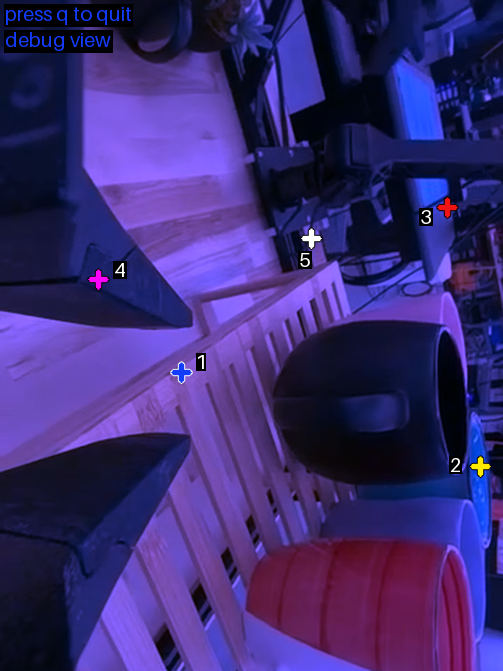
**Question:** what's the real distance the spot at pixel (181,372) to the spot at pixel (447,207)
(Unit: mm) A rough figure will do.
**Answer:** Best guess: 1391 millimeters.

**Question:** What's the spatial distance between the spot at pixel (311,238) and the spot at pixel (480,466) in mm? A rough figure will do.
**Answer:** About 505 millimeters.

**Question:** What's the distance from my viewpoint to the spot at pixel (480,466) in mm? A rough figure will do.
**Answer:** 416 millimeters from the camera.

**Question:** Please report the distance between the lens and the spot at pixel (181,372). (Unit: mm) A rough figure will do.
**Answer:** 234 millimeters from the camera.

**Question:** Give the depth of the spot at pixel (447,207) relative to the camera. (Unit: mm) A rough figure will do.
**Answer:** About 1399 millimeters.

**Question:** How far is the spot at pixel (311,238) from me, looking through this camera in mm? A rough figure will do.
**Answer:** That's 815 millimeters.

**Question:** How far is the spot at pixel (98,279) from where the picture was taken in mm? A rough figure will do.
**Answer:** 64 millimeters.

